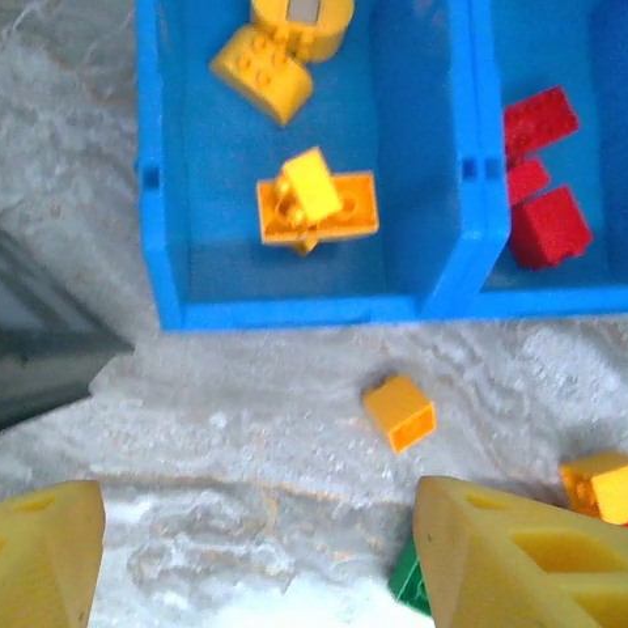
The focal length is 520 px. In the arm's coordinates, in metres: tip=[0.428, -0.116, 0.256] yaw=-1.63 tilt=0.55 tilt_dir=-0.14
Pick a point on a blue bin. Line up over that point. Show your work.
Blue bin: at (390, 110)
Spot straight below the gripper: (239, 406)
Offset right in the image ≈ 0.092 m
Offset up in the image ≈ 0.181 m
Image right, in the arm's axes = (cos(yaw), sin(yaw)) = (cos(-1.63), sin(-1.63)) = (-0.059, -0.998)
Image up, in the arm's axes = (-sin(yaw), cos(yaw)) = (0.998, -0.059)
Move = offset right × image right + offset up × image up = 0.092 × (-0.059, -0.998) + 0.181 × (0.998, -0.059) = (0.175, -0.102) m
Target = tip + move = (0.428, -0.116) + (0.175, -0.102) = (0.603, -0.218) m
Distance to move = √(0.175² + (-0.102)²) = 0.203 m
Lined up to begin with (within 0.02 m)? 0.203 ≥ 0.02, so no
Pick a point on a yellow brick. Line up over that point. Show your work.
Yellow brick: at (402, 412)
Spot straight below the gripper: (239, 406)
Offset right in the image ≈ 0.096 m
Offset up in the image ≈ -0.003 m
Image right, in the arm's axes = (cos(yaw), sin(yaw)) = (cos(-1.63), sin(-1.63)) = (-0.059, -0.998)
Image up, in the arm's axes = (-sin(yaw), cos(yaw)) = (0.998, -0.059)
Move = offset right × image right + offset up × image up = 0.096 × (-0.059, -0.998) + (-0.003) × (0.998, -0.059) = (-0.009, -0.096) m
Target = tip + move = (0.428, -0.116) + (-0.009, -0.096) = (0.419, -0.212) m
Distance to move = √((-0.009)² + (-0.096)²) = 0.096 m
Lined up to begin with (within 0.02 m)? 0.096 ≥ 0.02, so no
